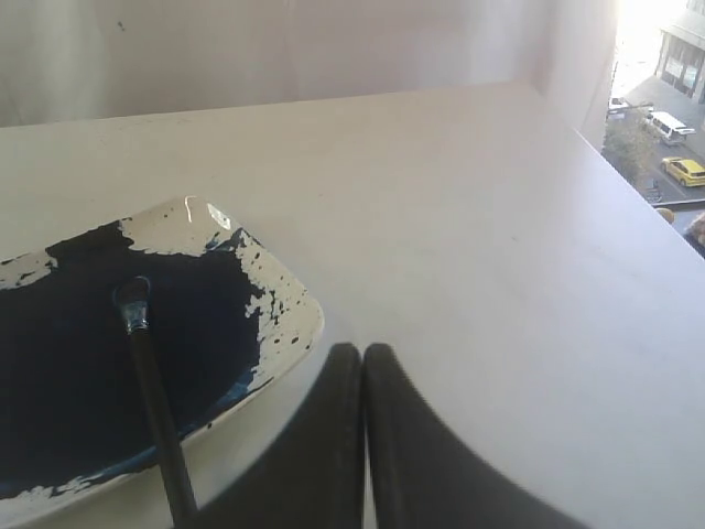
the dish at (x=295, y=314) forward distance from tips along the gripper's axis = 21.1 centimeters.
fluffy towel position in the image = Can't see any fluffy towel.
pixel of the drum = Not in the image.
